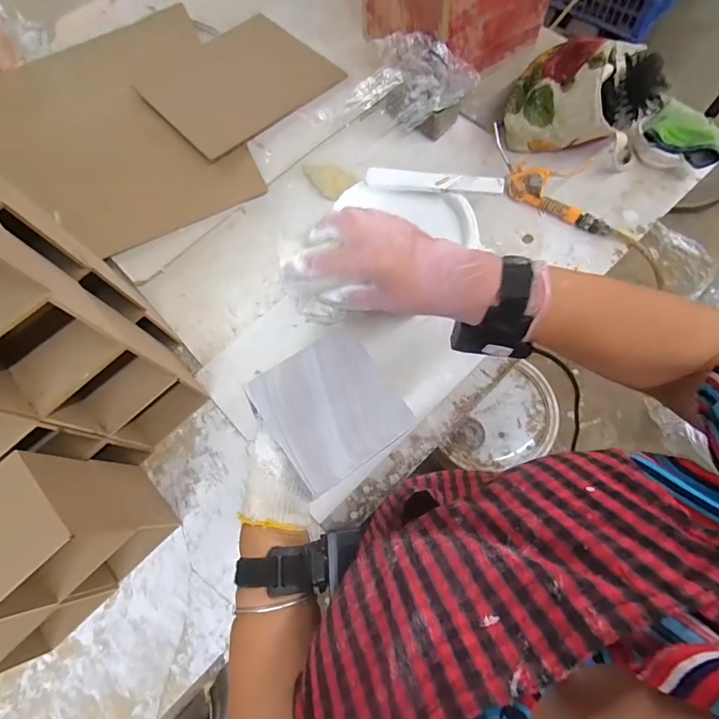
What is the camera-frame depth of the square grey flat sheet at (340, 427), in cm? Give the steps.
Edge pixels: (288, 357), (364, 465)
Physical size across the line of sight ≈ 11.1 cm
Size in the image = √((364 − 288)² + (465 − 357)²) = 132 px
Focal length ≈ 420 px
Distance from the camera = focal length × physical size ÷ size in the image = 420 × 11.1 ÷ 132 = 35.3 cm
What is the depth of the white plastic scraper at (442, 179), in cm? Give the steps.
Edge pixels: (365, 177), (504, 189)
Physical size across the line of sight ≈ 21.1 cm
Size in the image = √((504 − 365)² + (189 − 177)²) = 140 px
Distance from the camera = focal length × physical size ÷ size in the image = 420 × 21.1 ÷ 140 = 63.3 cm
